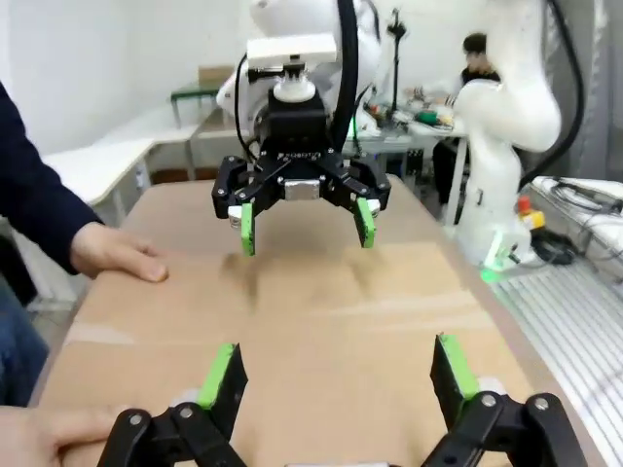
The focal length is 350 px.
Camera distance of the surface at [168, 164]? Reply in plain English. 243.0 centimetres.
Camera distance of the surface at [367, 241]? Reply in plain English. 27.1 centimetres.
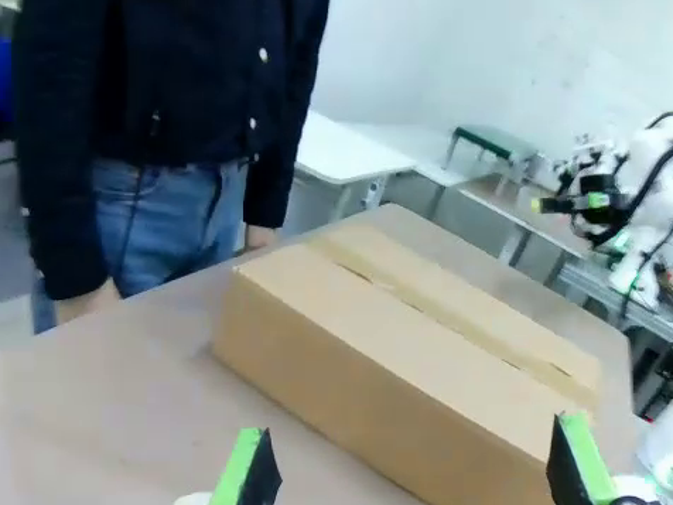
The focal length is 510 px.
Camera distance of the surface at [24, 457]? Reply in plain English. 31.4 centimetres.
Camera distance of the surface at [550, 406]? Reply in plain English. 42.8 centimetres.
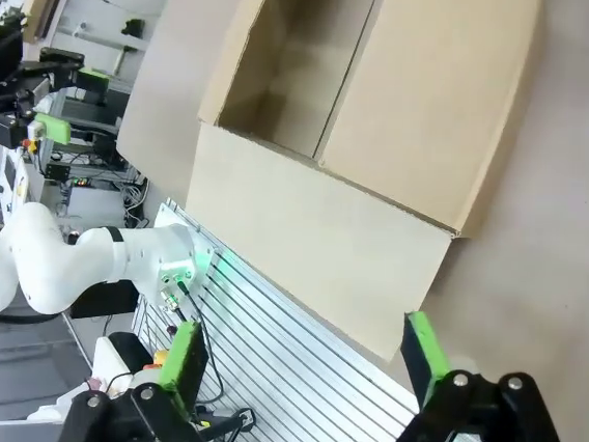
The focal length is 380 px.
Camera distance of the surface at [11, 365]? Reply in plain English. 269.8 centimetres.
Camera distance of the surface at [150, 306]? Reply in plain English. 92.4 centimetres.
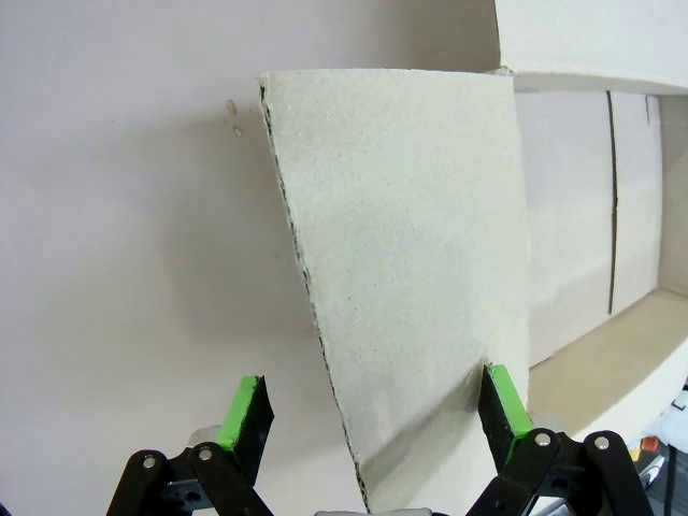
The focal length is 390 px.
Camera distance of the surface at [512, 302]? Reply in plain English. 14.8 centimetres.
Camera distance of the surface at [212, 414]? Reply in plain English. 25.2 centimetres.
